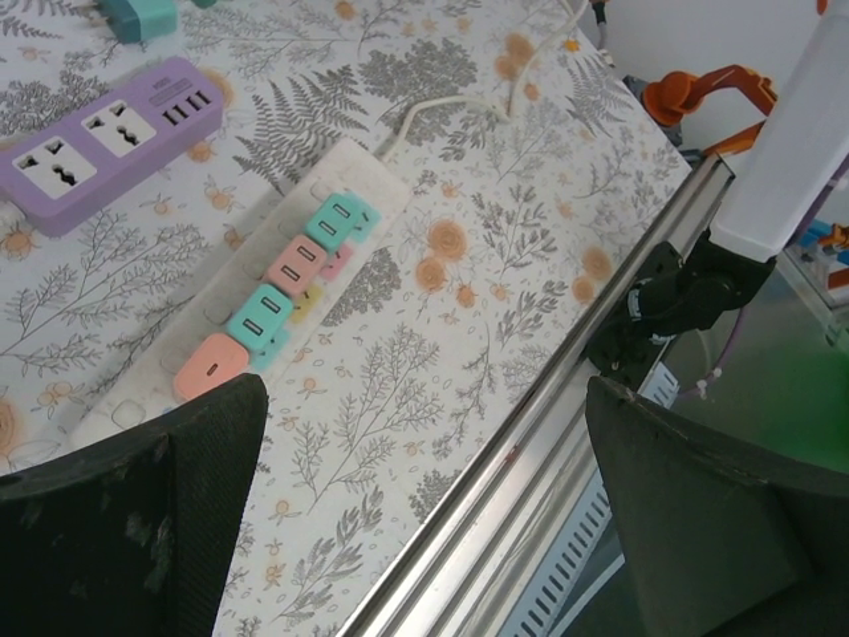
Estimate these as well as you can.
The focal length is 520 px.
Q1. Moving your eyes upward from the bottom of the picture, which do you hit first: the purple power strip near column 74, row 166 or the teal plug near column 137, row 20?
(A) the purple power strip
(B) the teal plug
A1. (A) the purple power strip

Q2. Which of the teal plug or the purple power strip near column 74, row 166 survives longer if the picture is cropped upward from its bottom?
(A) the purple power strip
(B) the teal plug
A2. (B) the teal plug

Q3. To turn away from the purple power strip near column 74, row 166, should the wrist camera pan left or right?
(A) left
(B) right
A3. (B) right

